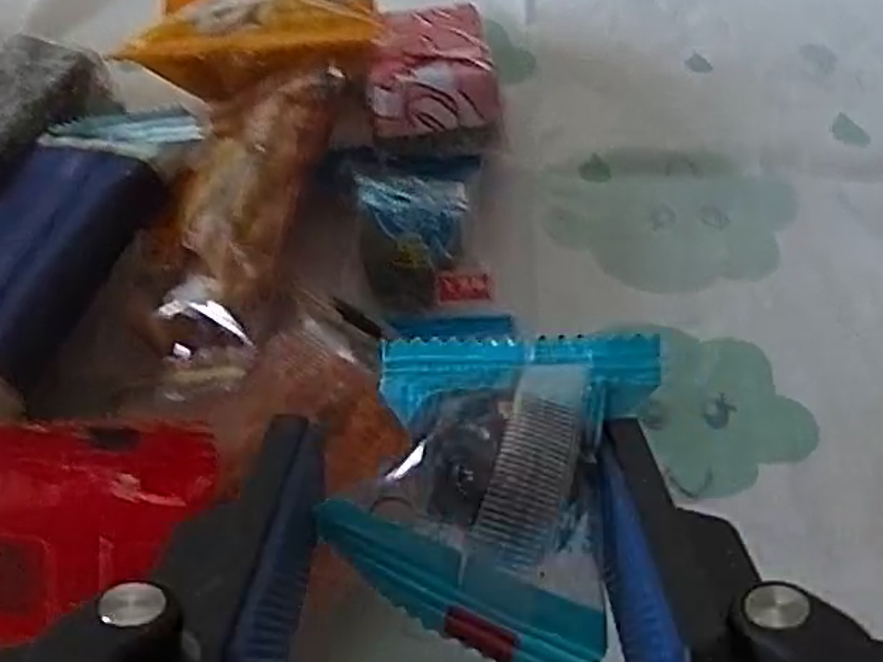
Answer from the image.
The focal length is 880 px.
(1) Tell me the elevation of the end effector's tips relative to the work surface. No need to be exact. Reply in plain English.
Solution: The tips are 0.05 m up.
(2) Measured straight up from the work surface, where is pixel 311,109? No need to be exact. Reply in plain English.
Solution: It's 0.03 m up.
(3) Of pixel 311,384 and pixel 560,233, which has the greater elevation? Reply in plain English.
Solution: Pixel 311,384 is higher.
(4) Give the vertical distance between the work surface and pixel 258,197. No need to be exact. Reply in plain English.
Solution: It's 0.03 m up.
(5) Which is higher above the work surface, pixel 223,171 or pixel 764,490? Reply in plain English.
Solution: Pixel 223,171 is higher.
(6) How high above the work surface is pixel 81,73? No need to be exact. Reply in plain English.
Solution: Its height is 0.02 m.
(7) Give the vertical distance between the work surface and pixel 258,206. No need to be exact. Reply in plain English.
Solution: It's 0.03 m up.
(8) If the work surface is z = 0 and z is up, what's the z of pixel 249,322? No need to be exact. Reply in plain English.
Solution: It's 0.03 m up.
